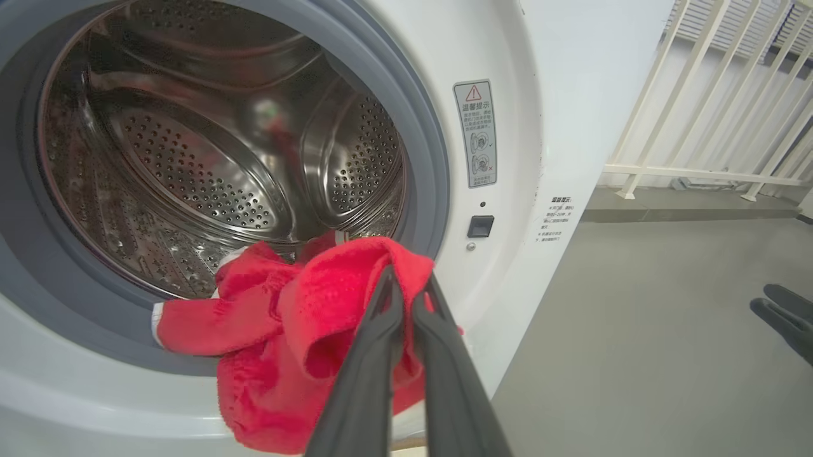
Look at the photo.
> How long is the sticker at [472, 92] in actual size?
8.1 cm.
> Teleop here, how wide is the sticker at [472, 92] so I can set the jaws?
2.5 cm.
> Which has the larger distance to the camera, the washing machine at [221, 125] or the sticker at [472, 92]?
The washing machine.
> Find the real distance, not the image one, between the washing machine at [221, 125] and the sticker at [472, 92].
46.2 cm.
